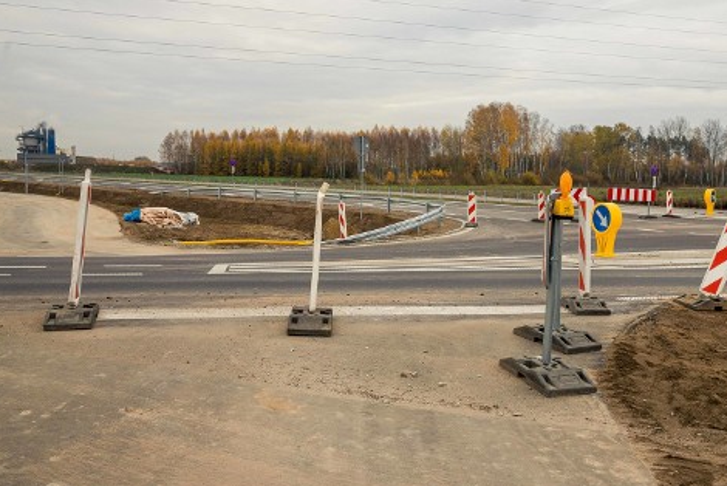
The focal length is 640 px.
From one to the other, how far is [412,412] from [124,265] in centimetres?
1010

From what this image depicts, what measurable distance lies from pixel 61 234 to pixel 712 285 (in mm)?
20335

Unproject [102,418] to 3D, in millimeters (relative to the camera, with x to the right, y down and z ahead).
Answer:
(-1833, 1238, 4764)

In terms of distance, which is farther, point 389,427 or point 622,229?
point 622,229

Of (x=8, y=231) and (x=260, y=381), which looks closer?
(x=260, y=381)

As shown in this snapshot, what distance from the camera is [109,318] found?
7.89m

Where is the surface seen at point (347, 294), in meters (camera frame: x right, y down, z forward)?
(-0.23, 0.77, 9.67)

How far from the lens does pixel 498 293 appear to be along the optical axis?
32.8ft

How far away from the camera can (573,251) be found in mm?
16612

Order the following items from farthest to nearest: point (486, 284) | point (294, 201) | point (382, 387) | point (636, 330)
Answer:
point (294, 201)
point (486, 284)
point (636, 330)
point (382, 387)

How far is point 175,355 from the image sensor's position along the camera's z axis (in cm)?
634

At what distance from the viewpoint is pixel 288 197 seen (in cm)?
3892

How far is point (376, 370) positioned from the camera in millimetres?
5946

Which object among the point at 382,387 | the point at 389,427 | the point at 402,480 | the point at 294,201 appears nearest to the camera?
the point at 402,480

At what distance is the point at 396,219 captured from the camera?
96.3ft

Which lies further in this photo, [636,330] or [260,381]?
[636,330]

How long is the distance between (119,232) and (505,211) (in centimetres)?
2051

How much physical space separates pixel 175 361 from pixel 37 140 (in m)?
79.3

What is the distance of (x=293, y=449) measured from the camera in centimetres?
432

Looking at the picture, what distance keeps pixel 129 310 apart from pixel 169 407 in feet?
12.2

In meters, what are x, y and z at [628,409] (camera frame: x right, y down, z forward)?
(2.14, 1.34, 5.11)

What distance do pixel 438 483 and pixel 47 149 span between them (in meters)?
72.2

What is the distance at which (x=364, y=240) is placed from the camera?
2016cm
